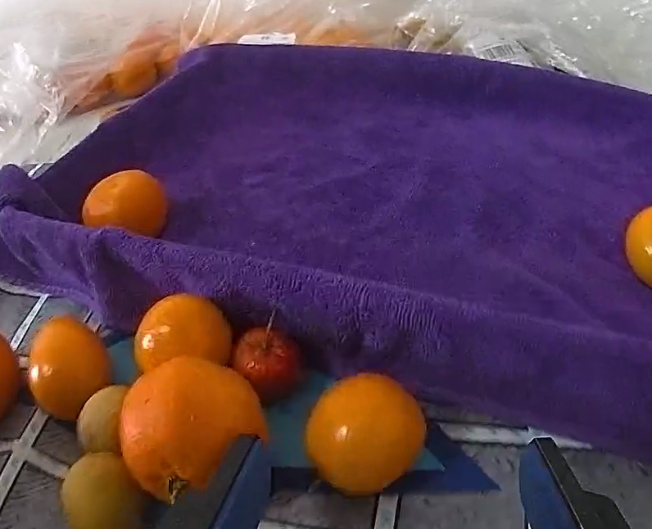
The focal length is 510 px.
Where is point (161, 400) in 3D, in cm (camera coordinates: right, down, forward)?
(-4.2, 3.3, 12.1)

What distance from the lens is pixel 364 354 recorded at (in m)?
0.15

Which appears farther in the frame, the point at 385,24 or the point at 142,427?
the point at 385,24

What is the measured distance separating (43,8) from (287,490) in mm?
600

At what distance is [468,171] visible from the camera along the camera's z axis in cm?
23.9

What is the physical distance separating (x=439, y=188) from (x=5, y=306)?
8.49 inches

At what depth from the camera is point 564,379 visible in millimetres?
124

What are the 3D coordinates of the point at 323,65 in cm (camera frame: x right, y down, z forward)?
(-0.4, -12.8, 30.8)

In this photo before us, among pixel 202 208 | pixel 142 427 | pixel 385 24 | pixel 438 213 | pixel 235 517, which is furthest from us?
pixel 385 24

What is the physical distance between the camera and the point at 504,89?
272 mm

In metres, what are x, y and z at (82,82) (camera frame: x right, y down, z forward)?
(-0.178, -0.134, 0.319)

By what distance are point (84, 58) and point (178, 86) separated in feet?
0.37

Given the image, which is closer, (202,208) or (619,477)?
(619,477)

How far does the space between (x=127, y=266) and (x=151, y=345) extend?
0.04 m

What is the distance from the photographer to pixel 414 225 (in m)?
0.21

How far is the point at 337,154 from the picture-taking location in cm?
26.2

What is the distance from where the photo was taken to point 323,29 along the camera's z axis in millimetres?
344

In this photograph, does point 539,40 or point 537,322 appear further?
point 539,40

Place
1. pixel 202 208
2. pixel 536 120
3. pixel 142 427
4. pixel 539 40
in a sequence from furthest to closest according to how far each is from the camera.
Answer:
pixel 539 40 > pixel 536 120 > pixel 202 208 > pixel 142 427

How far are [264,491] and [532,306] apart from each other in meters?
0.12

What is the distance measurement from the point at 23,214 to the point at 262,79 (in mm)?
181

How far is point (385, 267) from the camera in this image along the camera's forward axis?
0.631 feet

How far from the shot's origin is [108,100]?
0.39 metres
